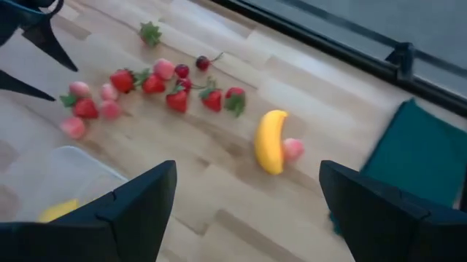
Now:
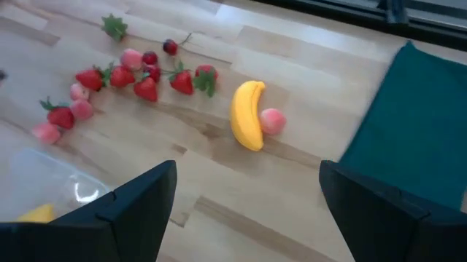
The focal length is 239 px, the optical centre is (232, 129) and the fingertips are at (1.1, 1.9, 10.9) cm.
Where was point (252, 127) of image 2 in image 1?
[276, 153]
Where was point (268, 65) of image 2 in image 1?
[291, 96]
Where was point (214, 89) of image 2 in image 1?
[241, 111]
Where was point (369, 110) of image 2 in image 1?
[374, 151]
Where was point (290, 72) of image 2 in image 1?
[309, 106]
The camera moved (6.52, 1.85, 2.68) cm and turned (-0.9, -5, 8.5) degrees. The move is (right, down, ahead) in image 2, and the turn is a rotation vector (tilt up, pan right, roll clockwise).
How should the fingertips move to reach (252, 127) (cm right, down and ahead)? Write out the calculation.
Same point in image 1: (276, 153)
Lens distortion: small
Corrected for the turn = (276, 153) rotated by (0.9, 5, -8.5) degrees = (301, 141)
Disparity in x = 301 − 252 = 49 px
Pixels from centre = 301 − 232 = 69 px
Depth = (focal length × move right − pixels from centre × move ahead) ÷ disparity = (239 × 6.52 − 69 × 2.68) ÷ 49 = (1558.28 − 184.92) ÷ 49 = 1373.36 ÷ 49 = 28.0 cm
Right of the camera = (x − centre x) × depth ÷ focal length = (252 − 232) × 28.0 ÷ 239 = 2.3 cm
Down from the camera = (y − centre y) × depth ÷ focal length = (127 − 129) × 28.0 ÷ 239 = -0.2 cm
From the fingertips = (right, down, depth) − fingertips = (2.3, -0.2, 28.0) − (1.1, 1.9, 10.9) = (1.2, -2.1, 17.1) cm
Would the fingertips close on that exact spot? no
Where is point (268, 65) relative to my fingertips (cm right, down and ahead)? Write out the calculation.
Same point in image 1: (291, 96)
Lens distortion: small
Corrected for the turn = (291, 96) rotated by (0.9, 5, -8.5) degrees = (308, 81)
Disparity in x = 308 − 268 = 40 px
Pixels from centre = 308 − 232 = 76 px
Depth = (focal length × move right − pixels from centre × move ahead) ÷ disparity = (239 × 6.52 − 76 × 2.68) ÷ 40 = (1558.28 − 203.68) ÷ 40 = 1354.6 ÷ 40 = 33.9 cm
Right of the camera ≈ 5.2 cm
Down from the camera ≈ -9.3 cm
From the fingertips = (right, down, depth) − fingertips = (5.2, -9.3, 33.9) − (1.1, 1.9, 10.9) = (4.1, -11.2, 23.0) cm
Would the fingertips close on that exact spot? no
